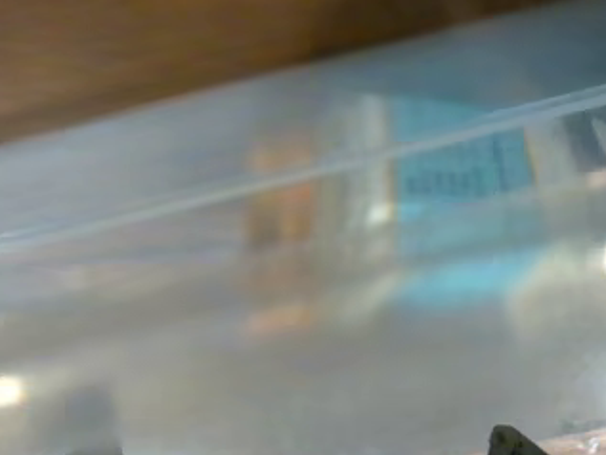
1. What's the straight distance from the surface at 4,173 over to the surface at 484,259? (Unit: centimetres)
Approx. 10.5 centimeters
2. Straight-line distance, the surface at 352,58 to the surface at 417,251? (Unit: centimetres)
Approx. 4.5 centimeters
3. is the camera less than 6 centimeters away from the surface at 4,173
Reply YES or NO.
NO
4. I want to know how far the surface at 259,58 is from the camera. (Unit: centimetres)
Approx. 12.1 centimeters
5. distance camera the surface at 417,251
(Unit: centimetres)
Approx. 13.8 centimeters
